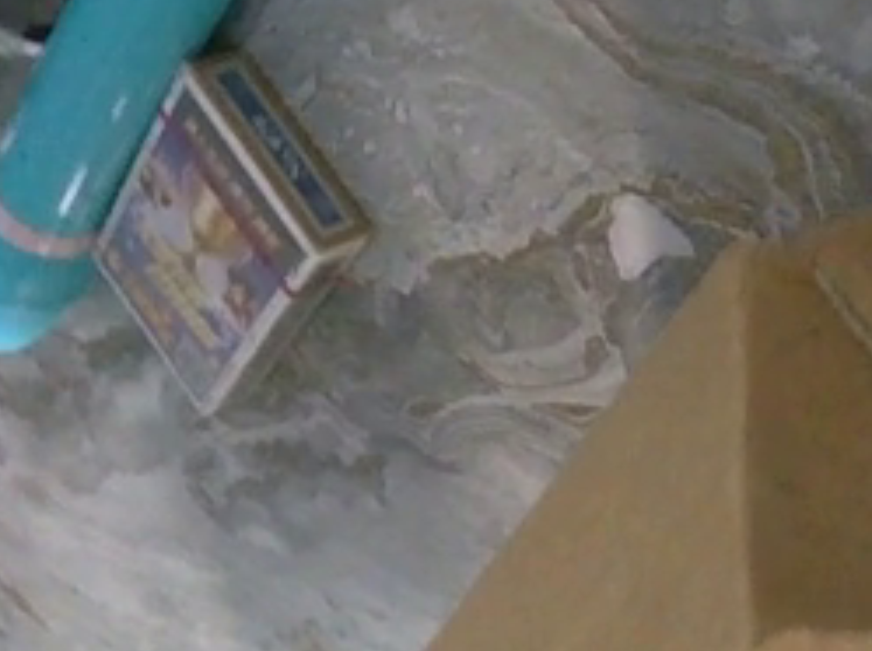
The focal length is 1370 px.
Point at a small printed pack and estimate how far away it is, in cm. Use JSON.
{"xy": [232, 229], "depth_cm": 35.1}
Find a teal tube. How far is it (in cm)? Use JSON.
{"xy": [127, 33], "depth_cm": 32.8}
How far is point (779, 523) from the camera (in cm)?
9.8
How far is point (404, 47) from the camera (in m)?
0.31
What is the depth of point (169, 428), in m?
0.45
